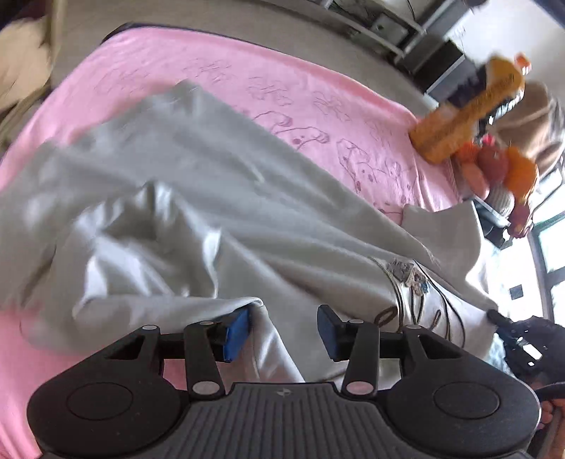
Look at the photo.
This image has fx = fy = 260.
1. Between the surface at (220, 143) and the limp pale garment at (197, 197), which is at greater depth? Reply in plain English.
I'd go with the surface at (220, 143).
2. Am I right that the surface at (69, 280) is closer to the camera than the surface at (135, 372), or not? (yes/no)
no
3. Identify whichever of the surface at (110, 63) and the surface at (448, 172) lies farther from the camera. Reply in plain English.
The more distant is the surface at (448, 172).
